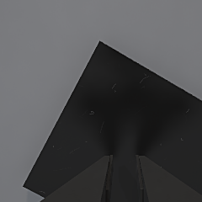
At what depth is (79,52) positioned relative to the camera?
0.14 meters

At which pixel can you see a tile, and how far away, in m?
[130,126], 0.132 m

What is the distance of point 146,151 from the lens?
0.13m

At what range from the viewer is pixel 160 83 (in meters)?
0.13

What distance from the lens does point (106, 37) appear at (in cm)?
13.5

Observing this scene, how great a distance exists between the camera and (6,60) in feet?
0.47
